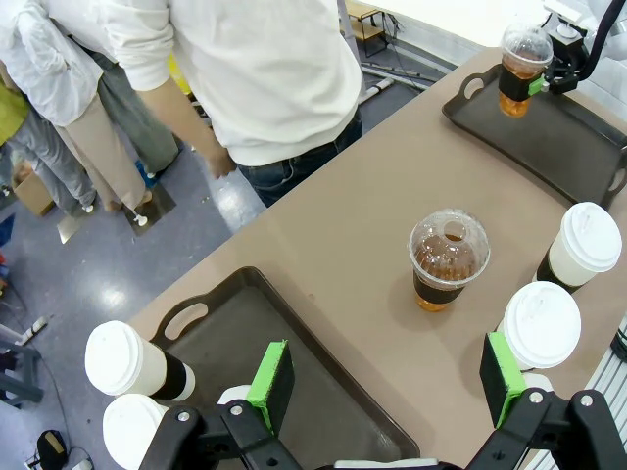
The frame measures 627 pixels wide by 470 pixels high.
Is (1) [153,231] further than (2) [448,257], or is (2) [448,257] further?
(1) [153,231]

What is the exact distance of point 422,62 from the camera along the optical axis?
7.551ft

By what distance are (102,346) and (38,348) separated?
76.44 inches

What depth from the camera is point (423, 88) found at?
211.1cm

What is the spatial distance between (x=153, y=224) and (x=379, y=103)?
1568mm

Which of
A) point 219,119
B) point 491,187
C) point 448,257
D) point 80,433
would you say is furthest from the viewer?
point 80,433

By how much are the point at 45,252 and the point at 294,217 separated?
2317mm

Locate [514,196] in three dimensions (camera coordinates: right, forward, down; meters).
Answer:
(0.352, 0.550, -0.077)

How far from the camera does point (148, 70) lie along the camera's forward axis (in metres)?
0.504

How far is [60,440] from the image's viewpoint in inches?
48.54

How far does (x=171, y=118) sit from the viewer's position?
612mm

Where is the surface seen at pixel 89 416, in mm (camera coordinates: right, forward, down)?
(-1097, 1344, 865)

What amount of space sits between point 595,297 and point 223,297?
60.0cm

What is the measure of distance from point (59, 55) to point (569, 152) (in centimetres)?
174.8

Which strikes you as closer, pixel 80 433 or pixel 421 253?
pixel 421 253

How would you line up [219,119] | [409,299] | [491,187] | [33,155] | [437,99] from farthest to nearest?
1. [33,155]
2. [437,99]
3. [219,119]
4. [491,187]
5. [409,299]

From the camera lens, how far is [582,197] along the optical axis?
51.8 centimetres

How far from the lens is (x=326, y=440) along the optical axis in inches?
16.58

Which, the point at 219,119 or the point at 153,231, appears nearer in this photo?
the point at 219,119

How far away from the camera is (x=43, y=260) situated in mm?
1958

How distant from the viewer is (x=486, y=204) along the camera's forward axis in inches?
21.86

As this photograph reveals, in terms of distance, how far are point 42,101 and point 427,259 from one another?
1710mm

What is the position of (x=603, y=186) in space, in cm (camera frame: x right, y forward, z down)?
(56.4, 51.9, -10.4)
